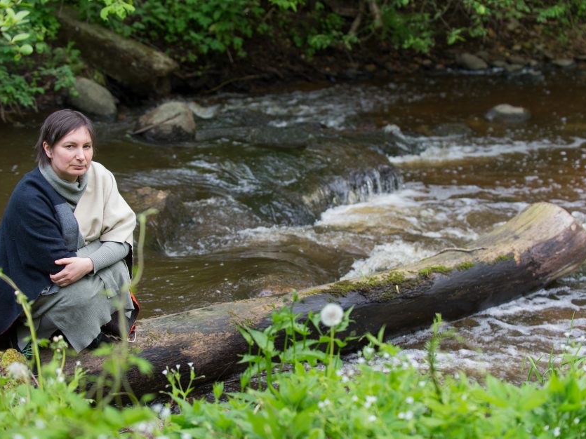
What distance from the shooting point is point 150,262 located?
20.4 ft

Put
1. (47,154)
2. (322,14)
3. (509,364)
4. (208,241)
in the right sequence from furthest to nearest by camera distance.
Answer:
(322,14) > (208,241) > (509,364) > (47,154)

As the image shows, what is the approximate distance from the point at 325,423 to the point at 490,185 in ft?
25.0

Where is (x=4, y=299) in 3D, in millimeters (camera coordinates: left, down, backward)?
(1487, 411, -3270)

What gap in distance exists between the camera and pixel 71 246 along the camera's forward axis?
10.9 feet

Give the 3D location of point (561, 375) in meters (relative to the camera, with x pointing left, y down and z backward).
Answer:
(-1.12, 0.65, -2.70)

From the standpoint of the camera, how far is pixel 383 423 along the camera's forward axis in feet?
6.40

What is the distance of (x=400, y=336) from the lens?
15.9 feet

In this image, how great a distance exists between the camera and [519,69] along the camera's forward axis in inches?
621

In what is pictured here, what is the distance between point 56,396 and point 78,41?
10.6 m

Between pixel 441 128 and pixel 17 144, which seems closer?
pixel 17 144

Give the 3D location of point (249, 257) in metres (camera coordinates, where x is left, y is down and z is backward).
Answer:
(0.44, 0.38, -6.40)

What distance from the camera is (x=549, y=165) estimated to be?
980 cm

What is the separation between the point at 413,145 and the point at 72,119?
8.00 metres

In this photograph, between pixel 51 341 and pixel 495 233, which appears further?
pixel 495 233

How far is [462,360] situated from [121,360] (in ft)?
10.6

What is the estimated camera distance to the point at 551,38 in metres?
17.2

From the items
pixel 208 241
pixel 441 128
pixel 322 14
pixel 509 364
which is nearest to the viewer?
pixel 509 364

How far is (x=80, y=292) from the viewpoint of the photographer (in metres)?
3.28

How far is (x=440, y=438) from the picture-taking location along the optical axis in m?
2.01

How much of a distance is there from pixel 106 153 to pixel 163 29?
4.95m

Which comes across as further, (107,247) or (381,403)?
(107,247)

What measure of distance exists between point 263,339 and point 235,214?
17.1 feet
